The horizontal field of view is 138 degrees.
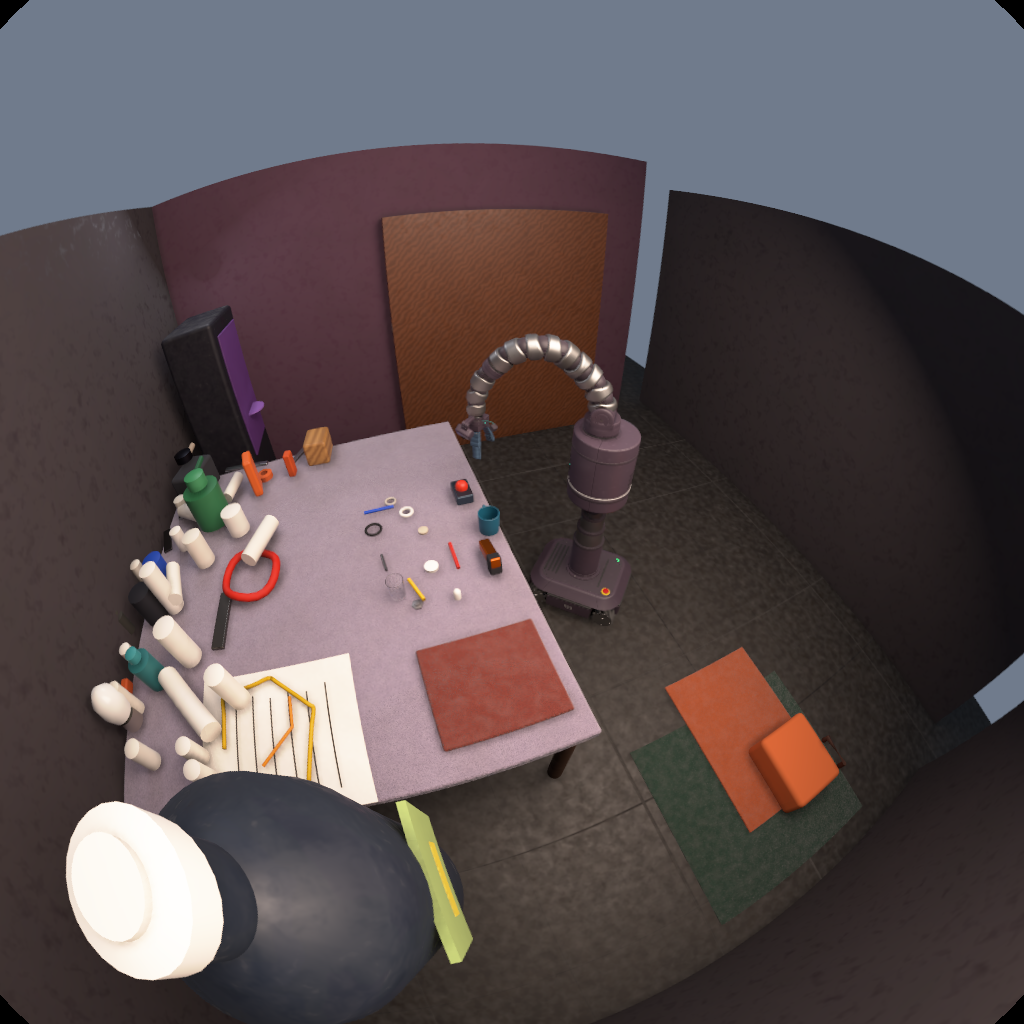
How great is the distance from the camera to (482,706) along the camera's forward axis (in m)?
1.203

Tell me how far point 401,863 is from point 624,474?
1.582m

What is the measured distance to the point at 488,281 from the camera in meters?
2.706

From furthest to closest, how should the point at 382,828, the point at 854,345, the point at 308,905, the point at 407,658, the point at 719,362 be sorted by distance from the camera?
the point at 719,362, the point at 854,345, the point at 407,658, the point at 382,828, the point at 308,905

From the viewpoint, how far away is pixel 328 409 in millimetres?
3015

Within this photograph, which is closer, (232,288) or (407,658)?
(407,658)

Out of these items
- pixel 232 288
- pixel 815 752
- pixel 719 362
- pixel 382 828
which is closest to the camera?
pixel 382 828

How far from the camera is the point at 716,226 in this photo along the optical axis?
2.503 m

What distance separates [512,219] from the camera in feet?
8.012

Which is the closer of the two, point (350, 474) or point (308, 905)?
point (308, 905)

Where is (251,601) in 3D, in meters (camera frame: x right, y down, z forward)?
(-1.041, 0.358, 1.451)

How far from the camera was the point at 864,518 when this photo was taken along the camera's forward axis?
205.6 centimetres

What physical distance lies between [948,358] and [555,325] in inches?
108.70

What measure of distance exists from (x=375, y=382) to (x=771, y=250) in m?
3.069

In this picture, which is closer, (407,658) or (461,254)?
(407,658)

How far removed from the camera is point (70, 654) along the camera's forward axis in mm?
838

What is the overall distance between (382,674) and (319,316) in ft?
8.027

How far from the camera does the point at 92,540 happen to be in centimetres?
112.4

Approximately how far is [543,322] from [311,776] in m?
3.176

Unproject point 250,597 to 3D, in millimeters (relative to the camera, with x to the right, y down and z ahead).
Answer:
(-1038, 339, 1442)

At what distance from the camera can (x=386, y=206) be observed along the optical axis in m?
2.197

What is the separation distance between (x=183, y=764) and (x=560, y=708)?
1300 millimetres

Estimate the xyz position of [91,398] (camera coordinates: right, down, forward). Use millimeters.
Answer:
(-1875, -506, 1176)
